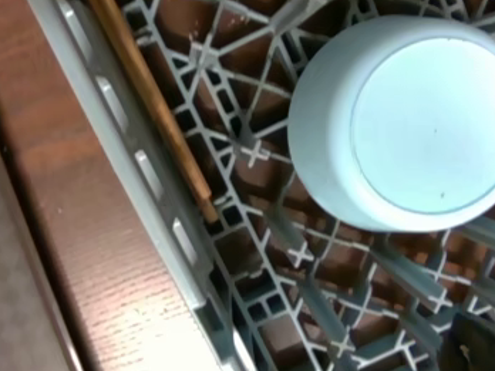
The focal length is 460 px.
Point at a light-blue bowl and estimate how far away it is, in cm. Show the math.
Pixel: (414, 121)
Edges: (411, 16), (411, 230)
Size in pixels = 230 - 16 = 214 px
Actual size ≈ 10.0 cm
Distance from the camera = focal length · actual size / size in pixels = 460 · 10.0 / 214 = 21.5 cm
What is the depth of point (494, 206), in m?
0.318
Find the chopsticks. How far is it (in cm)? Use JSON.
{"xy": [135, 68], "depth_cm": 26.9}
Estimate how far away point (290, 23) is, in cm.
25.3
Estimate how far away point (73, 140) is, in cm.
30.4
